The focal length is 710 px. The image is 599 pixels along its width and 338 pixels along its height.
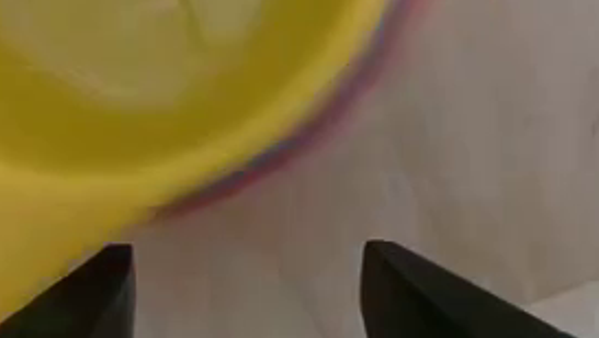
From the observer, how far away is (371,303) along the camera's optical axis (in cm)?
10.5

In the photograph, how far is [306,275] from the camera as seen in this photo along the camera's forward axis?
14.3 cm

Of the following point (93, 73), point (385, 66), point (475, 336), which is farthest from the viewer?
point (385, 66)

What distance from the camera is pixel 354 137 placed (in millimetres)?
142

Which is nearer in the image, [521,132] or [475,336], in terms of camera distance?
[475,336]

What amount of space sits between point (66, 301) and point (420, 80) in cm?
8.6

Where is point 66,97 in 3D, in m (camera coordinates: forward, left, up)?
(0.114, 0.039, 0.012)

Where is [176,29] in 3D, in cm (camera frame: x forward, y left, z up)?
(12.3, 2.2, 2.4)

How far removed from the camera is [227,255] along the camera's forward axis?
0.14 metres

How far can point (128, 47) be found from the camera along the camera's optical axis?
12.1 centimetres

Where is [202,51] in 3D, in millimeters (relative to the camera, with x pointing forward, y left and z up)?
(122, 17, 20)

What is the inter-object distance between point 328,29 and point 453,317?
36 millimetres

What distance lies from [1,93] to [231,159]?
0.04 metres

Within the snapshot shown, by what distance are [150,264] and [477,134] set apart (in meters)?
0.07

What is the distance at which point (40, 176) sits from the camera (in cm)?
8.3

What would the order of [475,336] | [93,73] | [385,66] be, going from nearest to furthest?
1. [475,336]
2. [93,73]
3. [385,66]

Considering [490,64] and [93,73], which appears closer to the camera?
[93,73]

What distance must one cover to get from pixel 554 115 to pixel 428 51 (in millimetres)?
26

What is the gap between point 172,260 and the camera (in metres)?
0.14

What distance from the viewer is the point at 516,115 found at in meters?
0.14

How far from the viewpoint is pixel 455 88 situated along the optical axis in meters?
0.14

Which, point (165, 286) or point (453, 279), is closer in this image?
point (453, 279)
